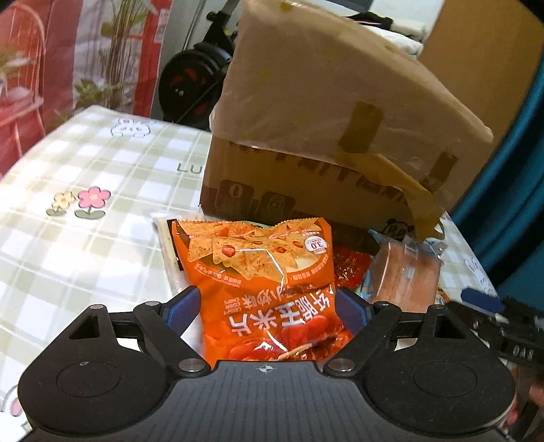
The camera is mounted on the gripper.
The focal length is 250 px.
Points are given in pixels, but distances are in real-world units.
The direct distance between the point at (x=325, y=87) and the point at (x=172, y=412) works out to 21.1 centimetres.
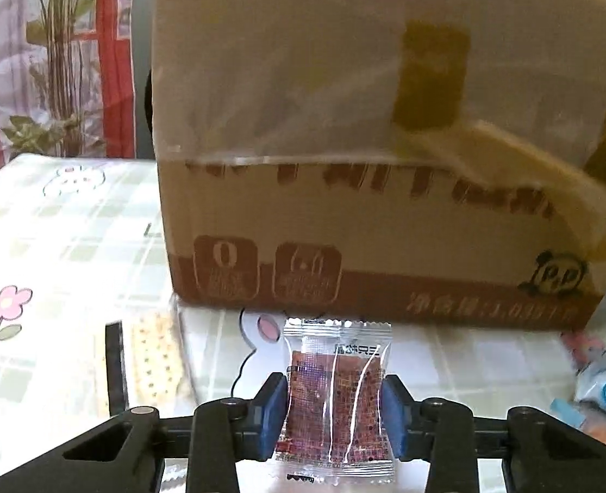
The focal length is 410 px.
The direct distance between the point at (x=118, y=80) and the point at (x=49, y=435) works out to 97.6 centimetres.
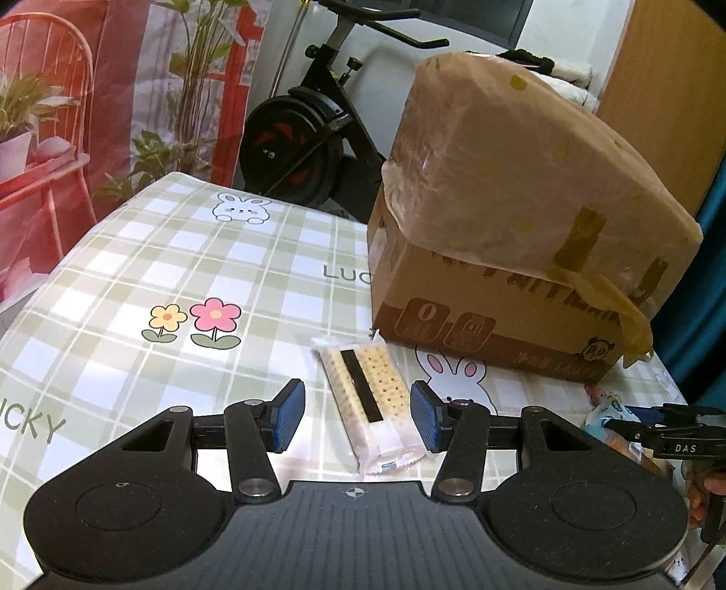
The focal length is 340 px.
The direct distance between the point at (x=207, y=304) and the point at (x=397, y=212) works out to 17.6 centimetres.
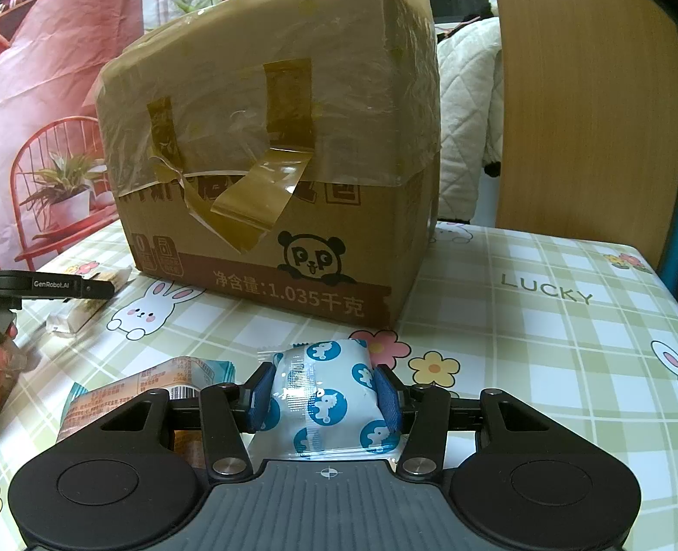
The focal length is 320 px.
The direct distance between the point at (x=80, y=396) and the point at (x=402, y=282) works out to 22.4 centimetres.
